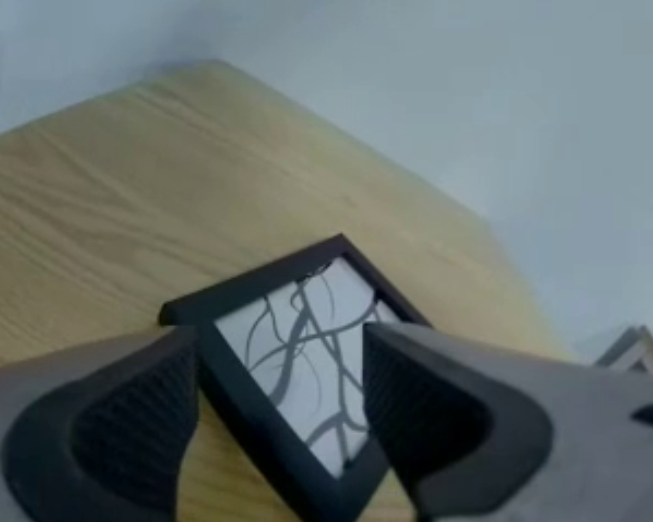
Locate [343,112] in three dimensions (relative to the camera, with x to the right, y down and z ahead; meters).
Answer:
(0.034, -0.240, 0.503)

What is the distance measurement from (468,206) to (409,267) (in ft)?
1.198

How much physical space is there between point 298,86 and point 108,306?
46.4cm

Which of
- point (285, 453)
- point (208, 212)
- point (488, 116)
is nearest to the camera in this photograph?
point (285, 453)

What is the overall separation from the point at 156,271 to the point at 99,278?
0.029m

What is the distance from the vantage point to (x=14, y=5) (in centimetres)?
34.1

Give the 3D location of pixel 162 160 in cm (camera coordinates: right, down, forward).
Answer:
(-11.5, -6.7, 20.6)

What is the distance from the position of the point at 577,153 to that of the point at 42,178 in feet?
2.486

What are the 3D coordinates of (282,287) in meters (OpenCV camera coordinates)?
(-0.025, 0.016, 0.196)

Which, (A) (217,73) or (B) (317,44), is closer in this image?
(A) (217,73)

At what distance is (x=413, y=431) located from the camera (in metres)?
0.084

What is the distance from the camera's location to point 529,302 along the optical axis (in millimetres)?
454

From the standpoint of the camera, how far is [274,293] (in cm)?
18.8

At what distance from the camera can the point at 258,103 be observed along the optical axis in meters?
0.390

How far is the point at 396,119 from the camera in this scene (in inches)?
20.01

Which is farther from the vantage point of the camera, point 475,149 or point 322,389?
point 475,149

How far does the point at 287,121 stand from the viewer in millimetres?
403

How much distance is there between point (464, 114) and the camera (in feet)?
1.638

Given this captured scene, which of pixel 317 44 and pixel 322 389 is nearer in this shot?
pixel 322 389

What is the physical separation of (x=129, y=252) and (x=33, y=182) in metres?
0.067

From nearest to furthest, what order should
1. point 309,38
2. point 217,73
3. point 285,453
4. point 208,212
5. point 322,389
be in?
point 285,453 → point 322,389 → point 208,212 → point 217,73 → point 309,38

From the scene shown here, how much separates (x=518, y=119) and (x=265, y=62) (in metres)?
0.443

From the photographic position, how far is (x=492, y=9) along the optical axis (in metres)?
0.390
